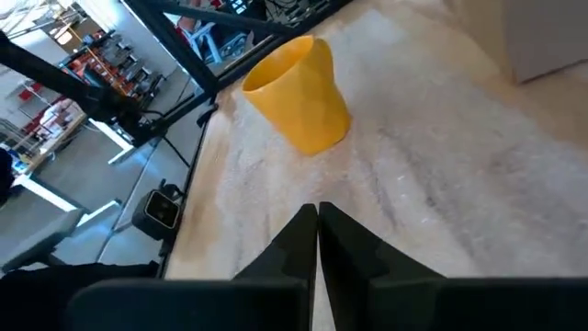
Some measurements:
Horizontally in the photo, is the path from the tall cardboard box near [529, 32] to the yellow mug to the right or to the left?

Left.

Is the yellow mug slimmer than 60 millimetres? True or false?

False.

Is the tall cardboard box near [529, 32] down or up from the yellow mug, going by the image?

Up.

